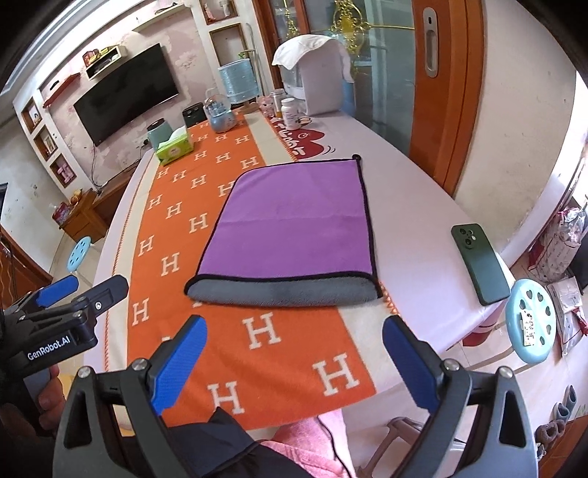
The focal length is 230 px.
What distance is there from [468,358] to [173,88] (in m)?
2.994

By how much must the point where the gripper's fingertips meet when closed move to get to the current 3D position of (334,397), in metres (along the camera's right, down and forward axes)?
(0.047, 0.139, 0.101)

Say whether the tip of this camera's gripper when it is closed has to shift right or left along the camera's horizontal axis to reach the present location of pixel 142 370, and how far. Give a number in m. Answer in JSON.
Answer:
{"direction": "left", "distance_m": 0.061}

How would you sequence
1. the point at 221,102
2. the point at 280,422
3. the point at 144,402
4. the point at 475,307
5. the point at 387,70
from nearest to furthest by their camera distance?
the point at 144,402 < the point at 280,422 < the point at 475,307 < the point at 387,70 < the point at 221,102

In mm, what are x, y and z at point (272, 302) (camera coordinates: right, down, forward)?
(-32, 69, 311)

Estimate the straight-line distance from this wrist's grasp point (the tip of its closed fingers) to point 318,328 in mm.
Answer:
173

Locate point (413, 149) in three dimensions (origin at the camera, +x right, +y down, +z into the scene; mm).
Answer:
(307, -267, 481)

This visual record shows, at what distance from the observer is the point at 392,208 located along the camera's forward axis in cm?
38.7

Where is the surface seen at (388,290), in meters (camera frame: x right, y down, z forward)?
(0.134, 0.054, 0.299)

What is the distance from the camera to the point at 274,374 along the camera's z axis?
10.21 inches

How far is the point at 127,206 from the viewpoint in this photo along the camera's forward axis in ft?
1.952

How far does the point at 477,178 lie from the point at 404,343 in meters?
0.407

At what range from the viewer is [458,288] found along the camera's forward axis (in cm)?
27.5

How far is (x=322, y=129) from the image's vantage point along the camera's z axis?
2.027 ft

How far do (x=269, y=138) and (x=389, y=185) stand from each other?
403mm

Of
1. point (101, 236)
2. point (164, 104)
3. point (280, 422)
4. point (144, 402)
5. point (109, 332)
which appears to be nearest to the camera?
point (144, 402)

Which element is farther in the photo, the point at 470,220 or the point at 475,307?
the point at 470,220

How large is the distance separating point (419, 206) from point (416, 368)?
1.261 feet

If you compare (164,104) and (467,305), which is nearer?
(467,305)

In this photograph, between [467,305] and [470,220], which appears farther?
[470,220]

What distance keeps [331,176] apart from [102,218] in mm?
2698

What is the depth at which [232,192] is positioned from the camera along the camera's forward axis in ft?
1.590

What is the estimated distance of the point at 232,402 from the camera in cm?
24.2

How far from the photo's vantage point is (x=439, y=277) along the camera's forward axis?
0.293 metres

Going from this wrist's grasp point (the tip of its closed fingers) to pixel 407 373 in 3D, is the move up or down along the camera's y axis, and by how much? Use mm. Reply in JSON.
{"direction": "down", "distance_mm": 17}

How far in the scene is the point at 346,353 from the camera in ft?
0.856

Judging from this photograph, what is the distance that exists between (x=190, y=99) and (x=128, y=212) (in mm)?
1863
